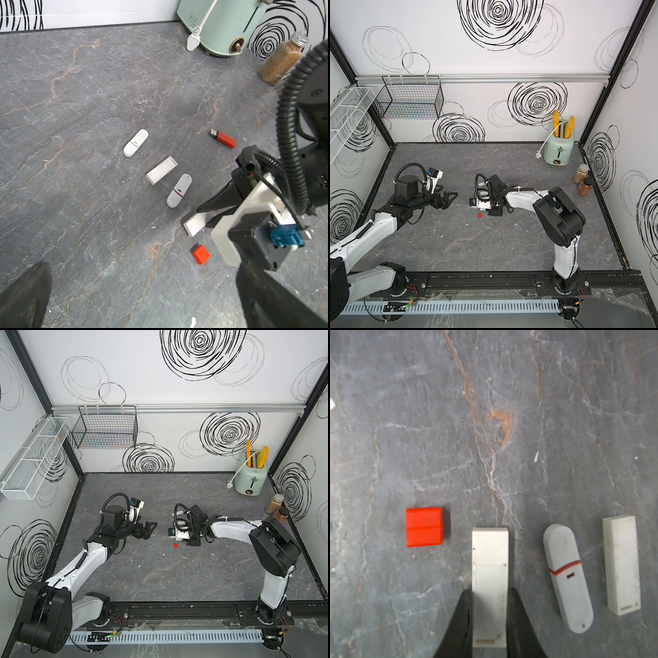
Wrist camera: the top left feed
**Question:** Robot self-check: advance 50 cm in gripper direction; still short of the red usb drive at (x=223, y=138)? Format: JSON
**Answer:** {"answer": false}

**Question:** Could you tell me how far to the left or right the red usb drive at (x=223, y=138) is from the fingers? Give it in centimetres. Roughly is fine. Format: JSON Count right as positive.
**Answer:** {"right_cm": 15}

